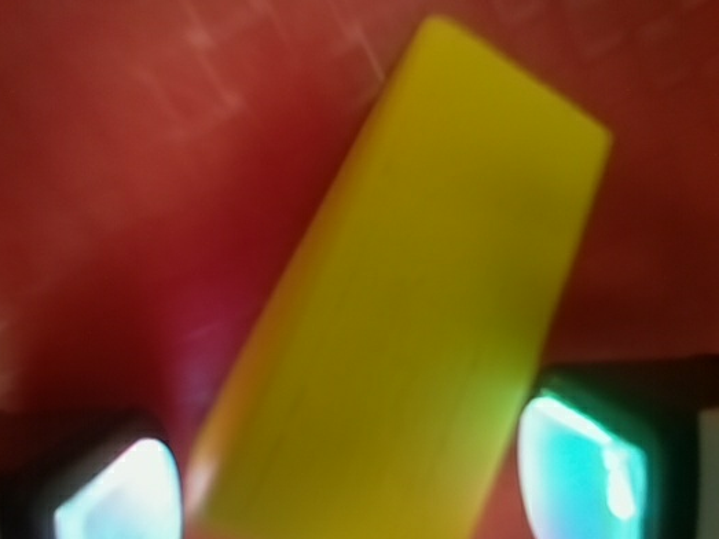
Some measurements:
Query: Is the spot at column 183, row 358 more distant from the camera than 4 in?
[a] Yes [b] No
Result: [b]
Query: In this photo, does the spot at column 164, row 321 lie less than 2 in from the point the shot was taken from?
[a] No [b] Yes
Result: [a]
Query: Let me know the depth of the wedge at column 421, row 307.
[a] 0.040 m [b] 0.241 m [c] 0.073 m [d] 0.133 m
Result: [c]
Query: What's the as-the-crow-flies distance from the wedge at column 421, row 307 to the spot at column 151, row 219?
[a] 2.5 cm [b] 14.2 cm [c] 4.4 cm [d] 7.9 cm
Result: [c]
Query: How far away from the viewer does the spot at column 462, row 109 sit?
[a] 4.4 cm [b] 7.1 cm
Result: [b]
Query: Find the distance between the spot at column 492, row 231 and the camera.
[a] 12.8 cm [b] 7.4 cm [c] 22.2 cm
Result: [b]
